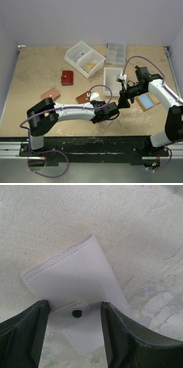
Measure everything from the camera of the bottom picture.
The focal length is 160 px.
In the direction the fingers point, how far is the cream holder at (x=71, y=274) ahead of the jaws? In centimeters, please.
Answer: ~1.8cm
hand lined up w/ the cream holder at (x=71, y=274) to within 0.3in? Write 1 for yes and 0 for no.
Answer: 0
